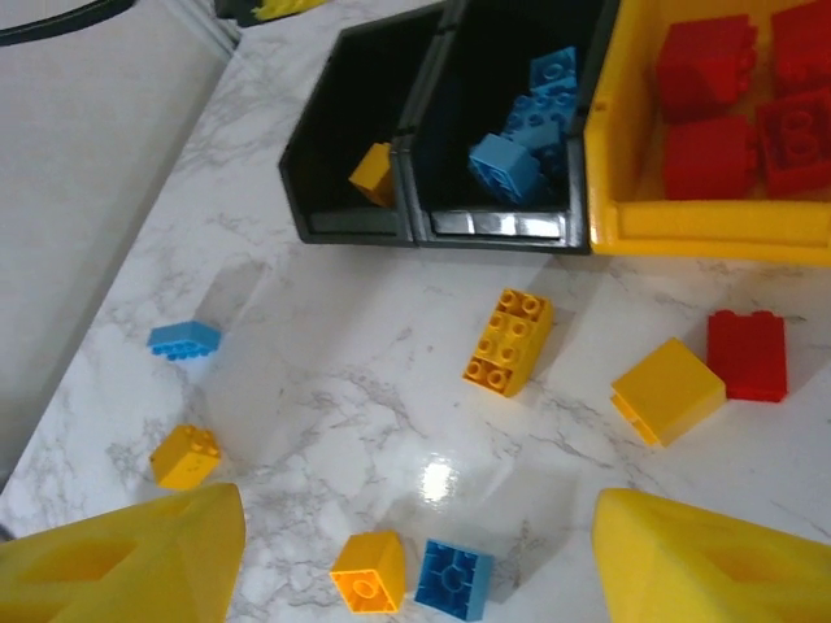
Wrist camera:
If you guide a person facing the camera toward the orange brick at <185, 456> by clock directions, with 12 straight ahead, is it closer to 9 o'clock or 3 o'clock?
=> 3 o'clock.
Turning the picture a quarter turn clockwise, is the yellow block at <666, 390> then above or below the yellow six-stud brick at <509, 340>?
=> Below.
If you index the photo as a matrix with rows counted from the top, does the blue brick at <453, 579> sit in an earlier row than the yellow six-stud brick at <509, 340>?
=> No.
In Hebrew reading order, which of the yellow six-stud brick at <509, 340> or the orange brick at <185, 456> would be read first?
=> The yellow six-stud brick.
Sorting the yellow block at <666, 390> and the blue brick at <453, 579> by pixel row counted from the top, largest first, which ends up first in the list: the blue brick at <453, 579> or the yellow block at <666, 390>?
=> The blue brick.
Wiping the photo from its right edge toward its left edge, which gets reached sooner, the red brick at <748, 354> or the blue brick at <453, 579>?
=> The red brick.
